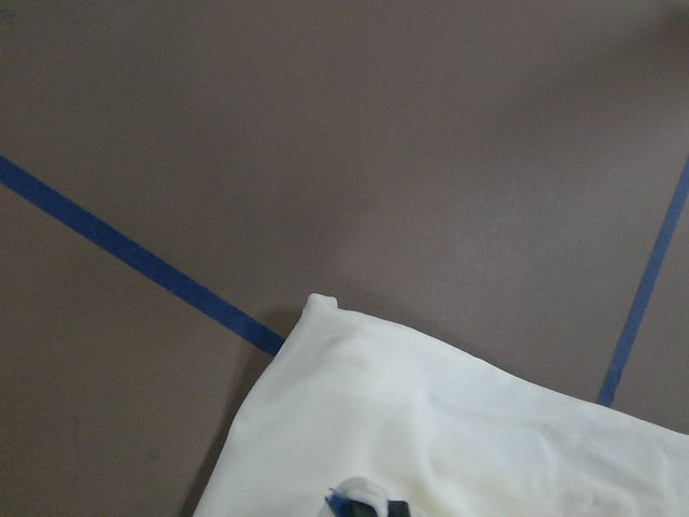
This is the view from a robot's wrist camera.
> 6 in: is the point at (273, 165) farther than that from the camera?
Yes.
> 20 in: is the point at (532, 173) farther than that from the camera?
No.
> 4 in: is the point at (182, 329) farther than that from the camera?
Yes.
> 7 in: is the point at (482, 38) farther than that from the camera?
Yes.
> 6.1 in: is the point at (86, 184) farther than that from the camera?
Yes.
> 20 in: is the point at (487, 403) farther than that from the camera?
No.
